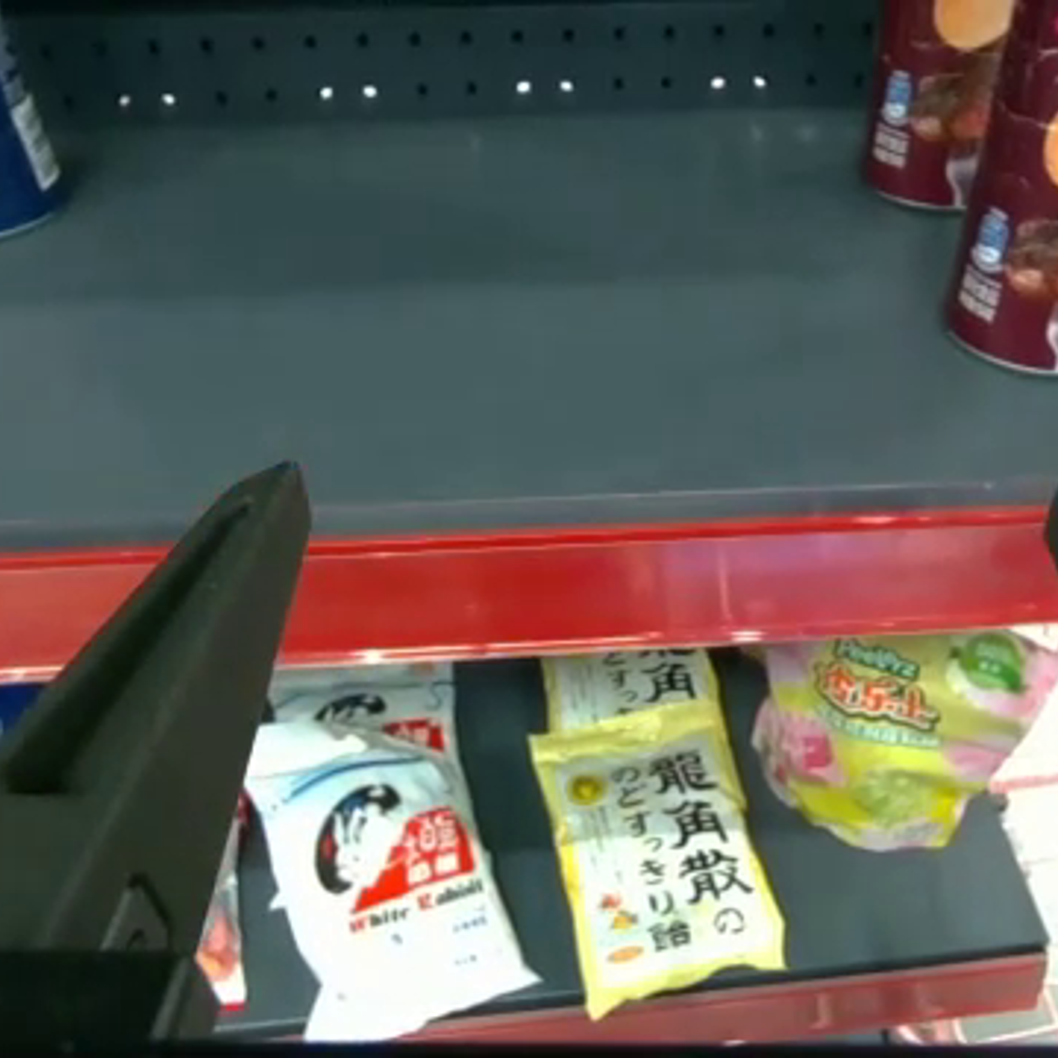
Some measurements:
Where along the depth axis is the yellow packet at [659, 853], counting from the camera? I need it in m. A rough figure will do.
Approx. 0.61 m.
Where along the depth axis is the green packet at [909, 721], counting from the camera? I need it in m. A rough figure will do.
Approx. 0.57 m.
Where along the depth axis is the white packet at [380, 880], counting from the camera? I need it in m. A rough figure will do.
Approx. 0.58 m.
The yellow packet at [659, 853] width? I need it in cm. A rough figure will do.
Approx. 12 cm.
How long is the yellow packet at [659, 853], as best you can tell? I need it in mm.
Approx. 180 mm.
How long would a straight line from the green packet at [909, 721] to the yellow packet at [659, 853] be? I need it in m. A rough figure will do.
Approx. 0.18 m.
